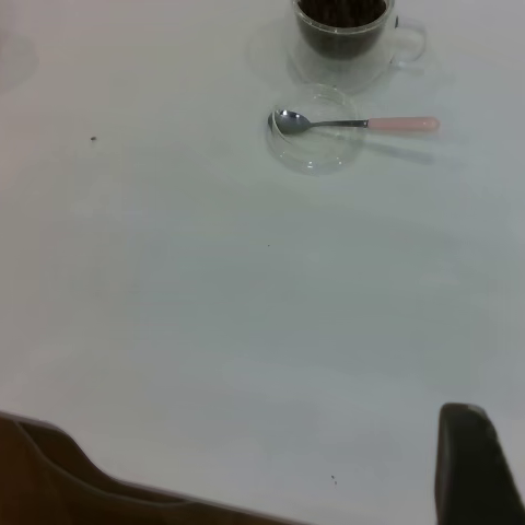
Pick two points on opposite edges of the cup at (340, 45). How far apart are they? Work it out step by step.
Physical size ≈ 13.2 cm
Edge pixels: (287, 45), (424, 45)
Apparent size = 424 - 287 = 137 px
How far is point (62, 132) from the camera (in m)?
0.583
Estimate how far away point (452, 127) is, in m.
0.597
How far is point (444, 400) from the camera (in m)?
0.478
